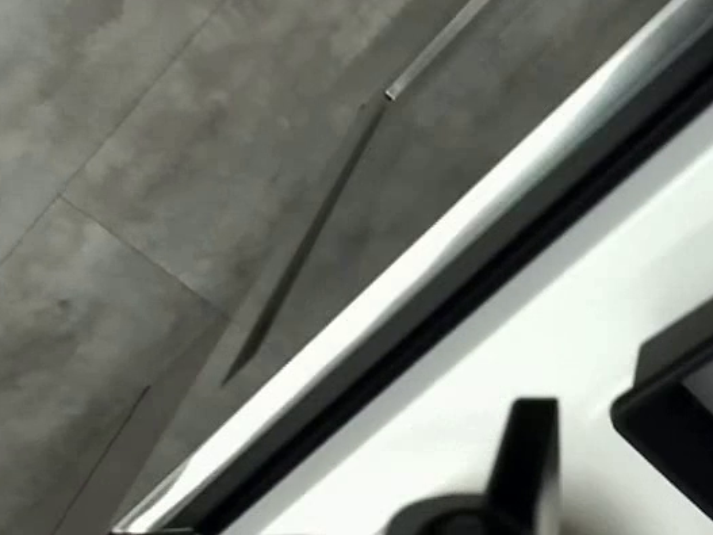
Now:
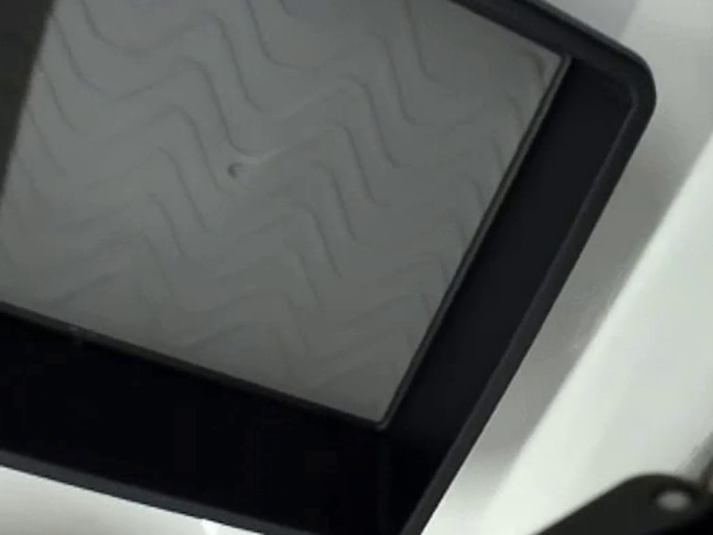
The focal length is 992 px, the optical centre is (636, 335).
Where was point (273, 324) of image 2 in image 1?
out of view
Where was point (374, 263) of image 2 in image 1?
out of view
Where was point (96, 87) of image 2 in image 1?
out of view
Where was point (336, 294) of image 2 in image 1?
out of view
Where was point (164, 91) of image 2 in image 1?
out of view
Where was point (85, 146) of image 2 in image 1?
out of view
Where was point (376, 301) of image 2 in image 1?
out of view
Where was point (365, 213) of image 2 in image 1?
out of view
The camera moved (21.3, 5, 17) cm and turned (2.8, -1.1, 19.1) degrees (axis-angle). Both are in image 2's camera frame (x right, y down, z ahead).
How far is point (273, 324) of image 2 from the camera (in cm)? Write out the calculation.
Match in image 1: out of view, so can't triangulate
Depth by eye ≈ 30.8 cm
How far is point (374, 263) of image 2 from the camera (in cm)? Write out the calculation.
Match in image 1: out of view, so can't triangulate
Depth by eye ≈ 30.4 cm
